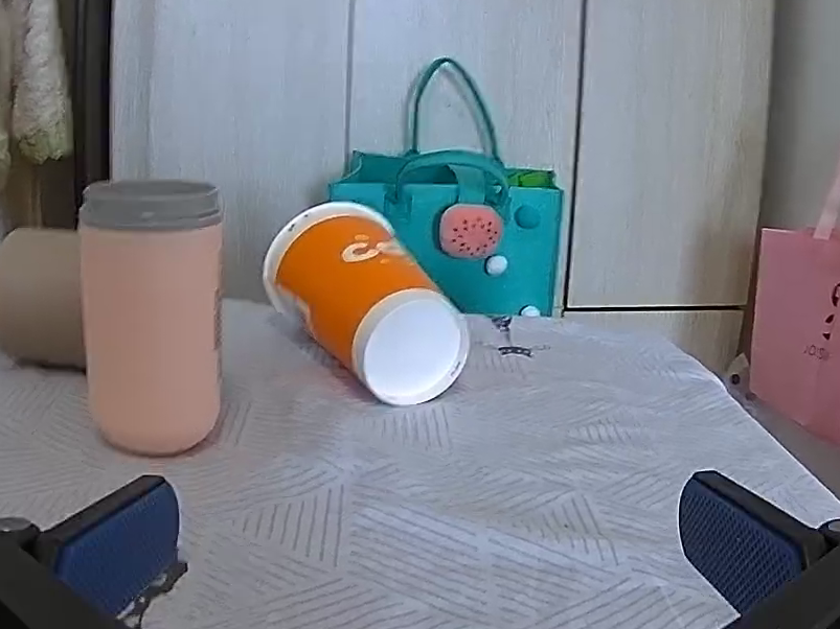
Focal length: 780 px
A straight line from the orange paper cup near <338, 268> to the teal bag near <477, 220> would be 54cm long.
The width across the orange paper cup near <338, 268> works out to 7cm.
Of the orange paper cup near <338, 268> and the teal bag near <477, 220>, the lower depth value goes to the orange paper cup.
